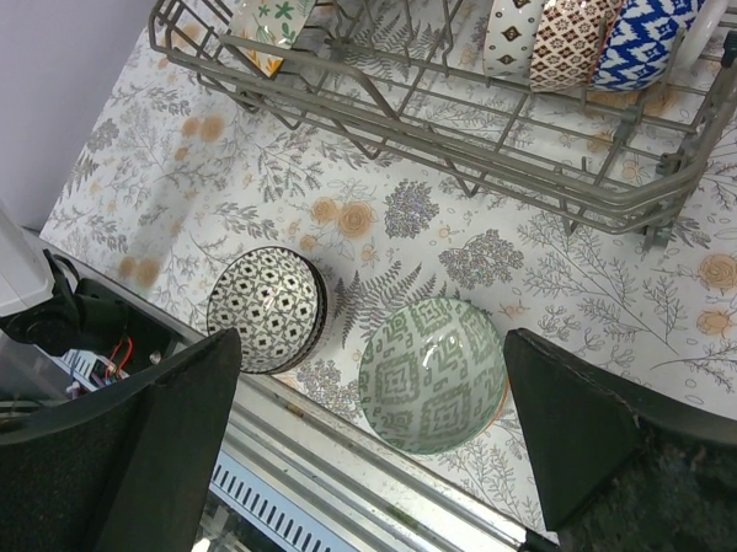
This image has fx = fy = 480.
camera-to-spot at pixel (431, 198) distance: 0.467 m
straight-line distance the spot at pixel (480, 418) to the spot at pixel (164, 126): 0.572 m
farthest of the spot at pixel (480, 418) and the spot at pixel (671, 407): the spot at pixel (480, 418)
estimated depth of the spot at pixel (89, 229): 0.676 m
the spot at pixel (101, 411) observed depth: 0.083 m
